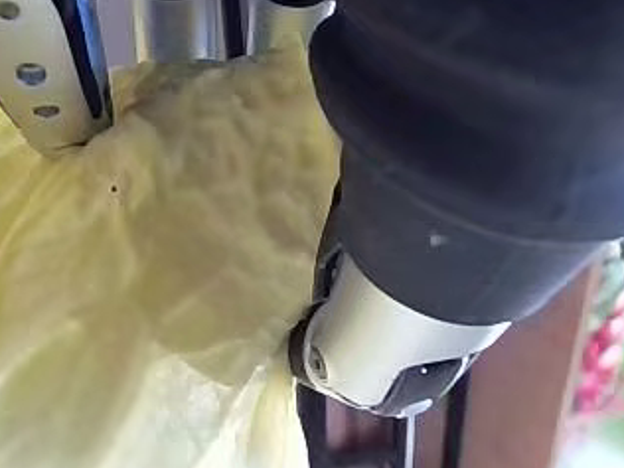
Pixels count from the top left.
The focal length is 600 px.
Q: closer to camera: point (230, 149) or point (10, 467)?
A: point (10, 467)
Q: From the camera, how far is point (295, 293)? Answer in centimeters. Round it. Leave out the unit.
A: 11
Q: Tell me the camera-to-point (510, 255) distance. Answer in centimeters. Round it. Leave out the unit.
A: 7
